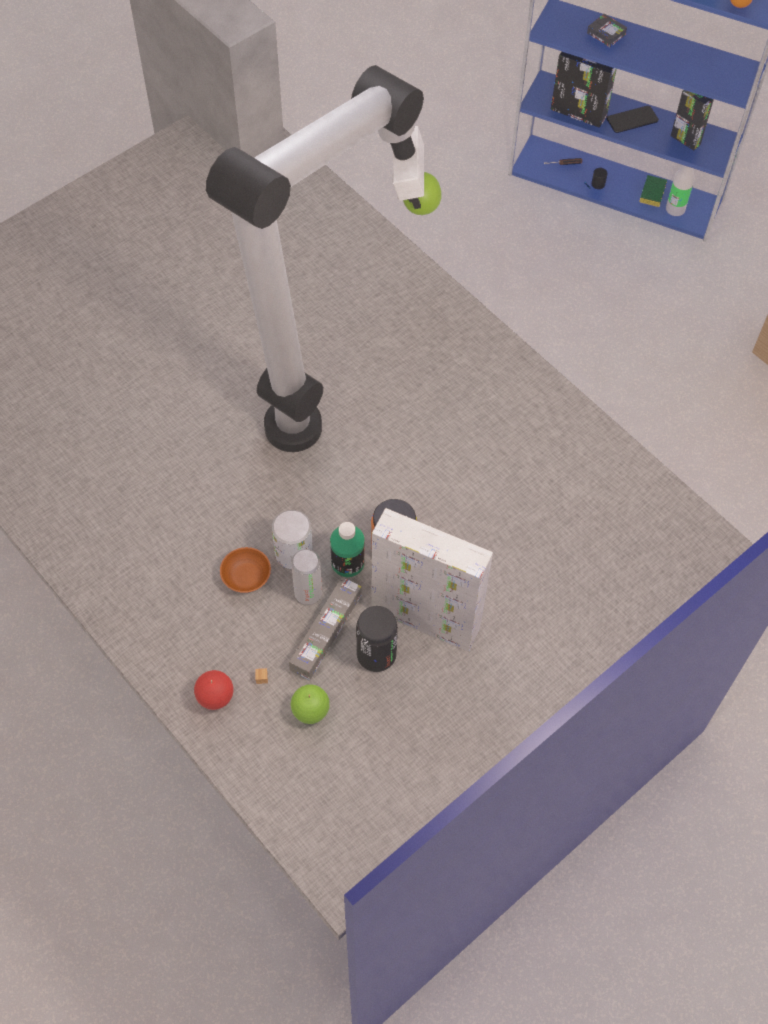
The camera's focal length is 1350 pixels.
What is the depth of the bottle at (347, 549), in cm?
253.6
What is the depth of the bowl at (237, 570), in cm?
259.2
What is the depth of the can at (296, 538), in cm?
252.2
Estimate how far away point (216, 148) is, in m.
3.158
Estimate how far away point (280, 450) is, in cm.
274.4
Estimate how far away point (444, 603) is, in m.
2.403
